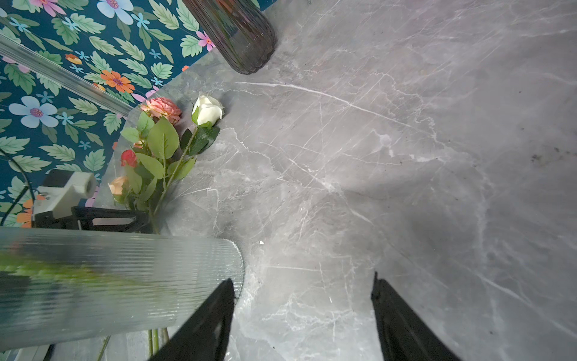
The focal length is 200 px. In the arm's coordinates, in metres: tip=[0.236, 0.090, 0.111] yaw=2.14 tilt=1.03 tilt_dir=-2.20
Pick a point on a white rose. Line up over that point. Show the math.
White rose: at (211, 113)
Spot straight below the gripper: (363, 285)
Offset right in the picture ≈ -0.221 m
Offset up in the picture ≈ 0.253 m
Picture right, in the arm's axes = (cos(yaw), sin(yaw)) = (cos(2.14), sin(2.14)) = (-0.539, 0.842)
Picture up, in the arm's axes = (-sin(yaw), cos(yaw)) = (-0.842, -0.539)
Move = offset right × picture right + offset up × picture up = -0.221 × (-0.539, 0.842) + 0.253 × (-0.842, -0.539) = (-0.094, -0.322) m
Target = tip + move = (0.236, 0.090) + (-0.094, -0.322) = (0.142, -0.232) m
Length of the move = √((-0.094)² + (-0.322)²) = 0.335 m
Lined up already (within 0.02 m)? 0.335 ≥ 0.02, so no
